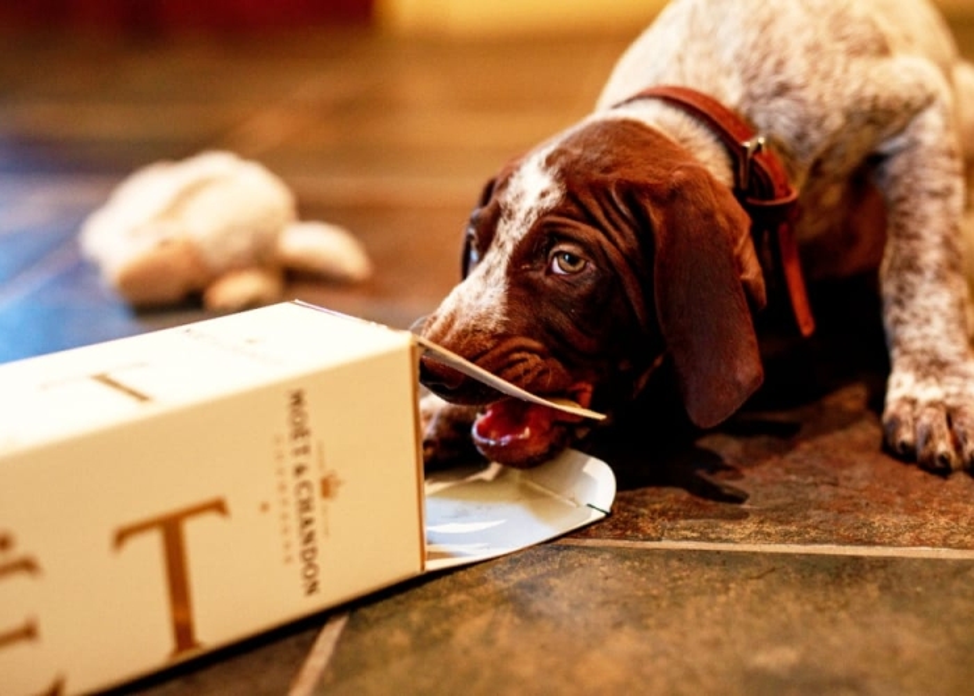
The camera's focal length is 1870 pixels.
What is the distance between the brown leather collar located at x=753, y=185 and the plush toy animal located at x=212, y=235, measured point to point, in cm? 38.8 centimetres
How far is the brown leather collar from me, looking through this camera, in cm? 89.0 centimetres
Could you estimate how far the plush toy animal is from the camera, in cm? 114.2 centimetres
